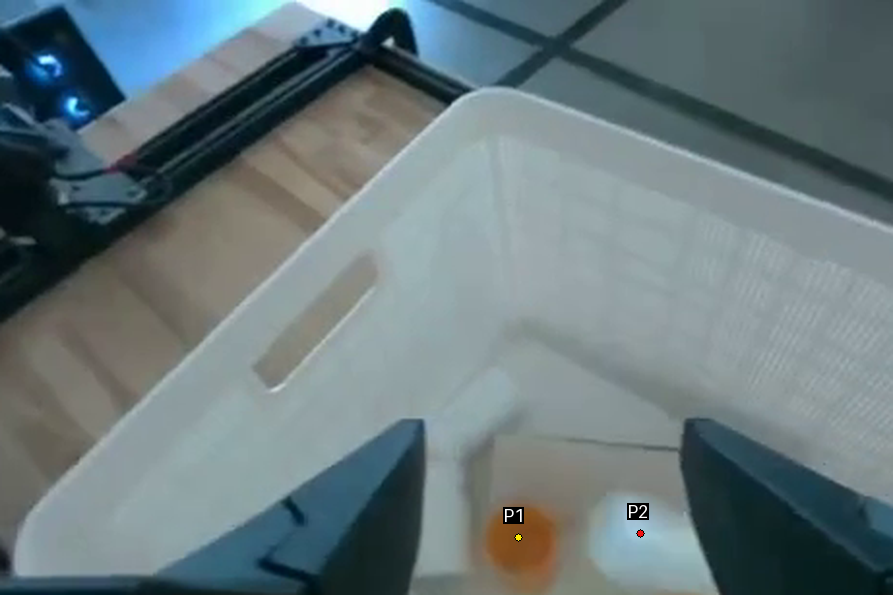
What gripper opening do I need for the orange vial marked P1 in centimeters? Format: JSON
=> {"value_cm": 4.3}
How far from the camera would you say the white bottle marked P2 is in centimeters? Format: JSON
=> {"value_cm": 36.4}
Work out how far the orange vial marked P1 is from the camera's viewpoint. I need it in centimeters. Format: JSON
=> {"value_cm": 37.6}
